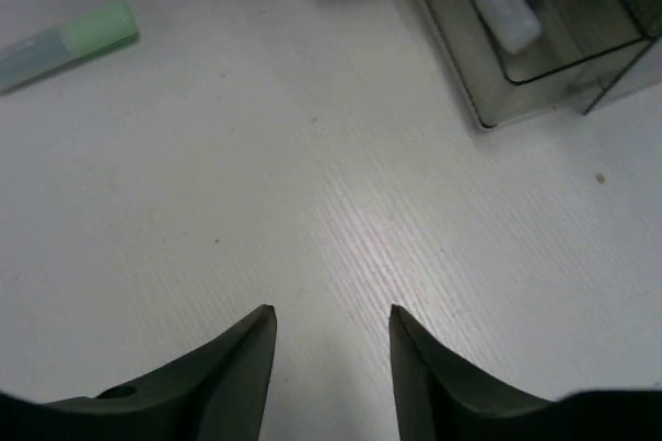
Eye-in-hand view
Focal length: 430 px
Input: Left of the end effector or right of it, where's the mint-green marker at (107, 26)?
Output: left
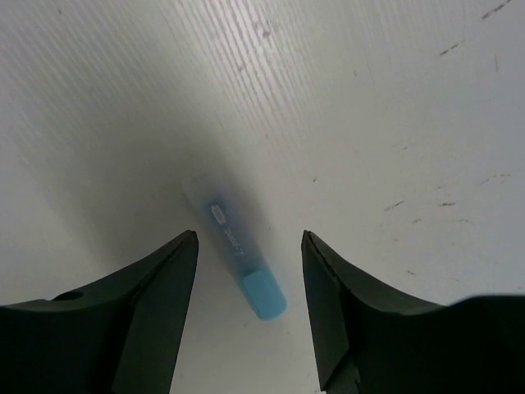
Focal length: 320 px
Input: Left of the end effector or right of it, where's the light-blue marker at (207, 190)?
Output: left
